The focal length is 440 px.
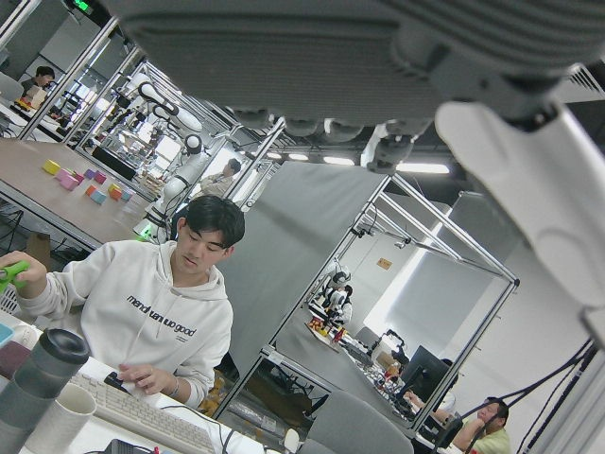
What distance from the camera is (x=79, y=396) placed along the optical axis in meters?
0.817

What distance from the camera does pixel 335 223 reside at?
2596 mm

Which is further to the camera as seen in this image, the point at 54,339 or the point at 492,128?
the point at 54,339

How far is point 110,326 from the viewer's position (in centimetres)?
127.8

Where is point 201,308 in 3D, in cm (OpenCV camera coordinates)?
(-32.8, 26.9, 140.5)

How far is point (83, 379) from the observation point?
973mm

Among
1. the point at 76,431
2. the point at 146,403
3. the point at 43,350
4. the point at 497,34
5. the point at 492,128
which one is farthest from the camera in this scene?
the point at 146,403

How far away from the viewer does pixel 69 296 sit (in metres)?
1.276

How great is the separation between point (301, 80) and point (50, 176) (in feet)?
9.058

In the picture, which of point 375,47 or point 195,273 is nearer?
point 375,47

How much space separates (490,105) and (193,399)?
1317mm

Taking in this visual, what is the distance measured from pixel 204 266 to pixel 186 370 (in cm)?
33.7

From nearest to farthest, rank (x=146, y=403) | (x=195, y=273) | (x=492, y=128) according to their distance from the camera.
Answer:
(x=492, y=128)
(x=146, y=403)
(x=195, y=273)

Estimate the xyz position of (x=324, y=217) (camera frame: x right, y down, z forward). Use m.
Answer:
(0.131, -0.051, 2.776)

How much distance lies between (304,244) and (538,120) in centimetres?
261.0

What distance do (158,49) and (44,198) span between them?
2228 millimetres

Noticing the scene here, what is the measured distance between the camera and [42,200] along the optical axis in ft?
6.551

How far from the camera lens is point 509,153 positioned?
6.53 inches

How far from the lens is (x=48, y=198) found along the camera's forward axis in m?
2.092

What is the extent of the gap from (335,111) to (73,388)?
0.853 meters

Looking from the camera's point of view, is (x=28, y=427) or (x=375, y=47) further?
(x=28, y=427)

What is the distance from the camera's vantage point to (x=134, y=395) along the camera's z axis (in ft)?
3.596

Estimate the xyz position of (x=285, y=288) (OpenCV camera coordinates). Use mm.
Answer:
(-112, 372, 2583)
